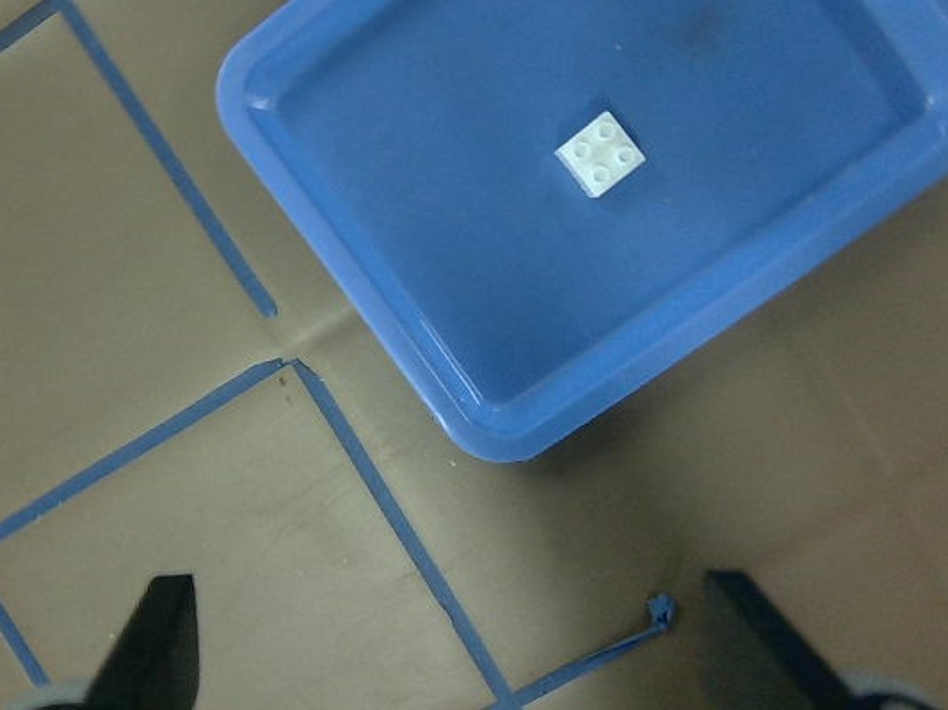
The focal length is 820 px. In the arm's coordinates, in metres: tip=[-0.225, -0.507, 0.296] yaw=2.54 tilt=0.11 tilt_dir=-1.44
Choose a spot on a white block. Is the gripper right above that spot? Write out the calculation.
White block: at (600, 153)
Spot straight below the gripper: (455, 371)
Error right in the image: about 0.078 m
Error up in the image: about 0.116 m
Image right, in the arm's axes = (cos(yaw), sin(yaw)) = (cos(2.54), sin(2.54)) = (-0.824, 0.566)
Image up, in the arm's axes = (-sin(yaw), cos(yaw)) = (-0.566, -0.824)
Move = error right * image right + error up * image up = 0.078 * (-0.824, 0.566) + 0.116 * (-0.566, -0.824) = (-0.130, -0.051) m
New position = tip + move = (-0.225, -0.507) + (-0.130, -0.051) = (-0.355, -0.558) m
Distance to move = sqrt((-0.130)^2 + (-0.051)^2) = 0.140 m
Lined up (within 0.02 m)? 0.140 >= 0.02, so no
